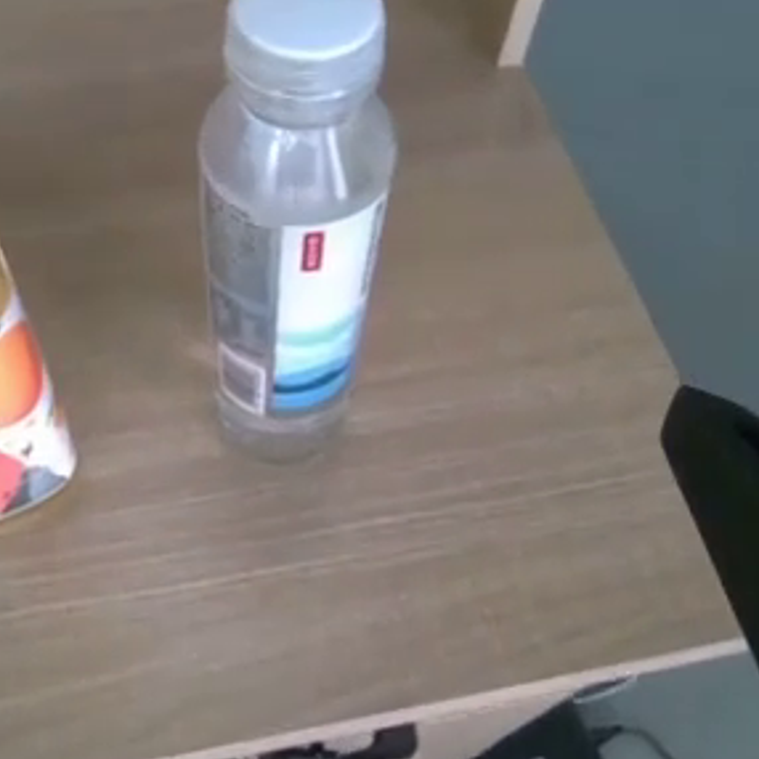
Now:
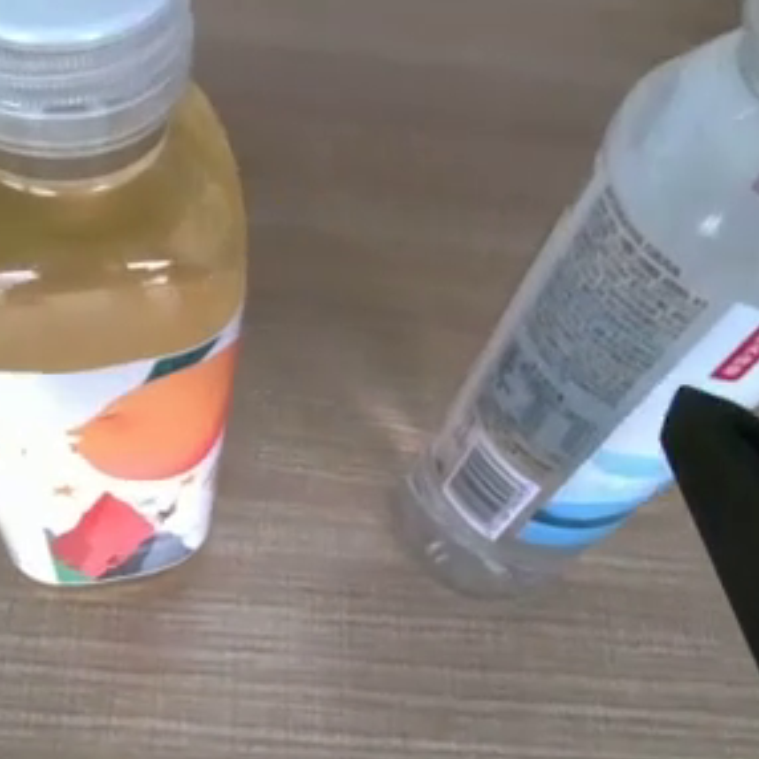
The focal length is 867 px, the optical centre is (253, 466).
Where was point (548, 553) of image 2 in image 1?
[305, 414]
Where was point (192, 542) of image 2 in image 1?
[62, 471]
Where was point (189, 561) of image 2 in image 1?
[68, 486]
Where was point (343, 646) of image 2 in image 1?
[194, 520]
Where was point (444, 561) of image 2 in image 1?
[251, 442]
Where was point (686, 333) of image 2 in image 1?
[271, 249]
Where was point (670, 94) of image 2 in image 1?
[219, 112]
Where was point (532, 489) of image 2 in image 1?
[261, 371]
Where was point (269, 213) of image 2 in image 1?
[83, 223]
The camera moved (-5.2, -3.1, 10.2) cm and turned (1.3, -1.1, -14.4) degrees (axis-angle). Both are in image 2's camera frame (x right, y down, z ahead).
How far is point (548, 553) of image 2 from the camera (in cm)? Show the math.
Match in image 1: (305, 414)
Lens distortion: small
With the camera's turn undone = (305, 414) rotated by (-1.3, 1.1, 14.4) degrees = (330, 450)
Shift in x = 330 - 548 = -218 px
Pixels from centre = 330 - 253 = 77 px
Depth = (focal length * move right - pixels from centre * move ahead) / shift = (867 * (-5.2) - 77 * 10.2) / (-218) = (-4508.4 - 785.4) / (-218) = -5293.8 / (-218) = 24.3 cm
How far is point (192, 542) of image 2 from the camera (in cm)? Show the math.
Match in image 1: (62, 471)
Lens distortion: small
With the camera's turn undone = (62, 471) rotated by (-1.3, 1.1, 14.4) degrees = (82, 445)
Shift in x = 82 - 192 = -110 px
Pixels from centre = 82 - 253 = -171 px
Depth = (focal length * move right - pixels from centre * move ahead) / shift = (867 * (-5.2) - (-171) * 10.2) / (-110) = (-4508.4 - (-1744.2)) / (-110) = -2764.2 / (-110) = 25.1 cm
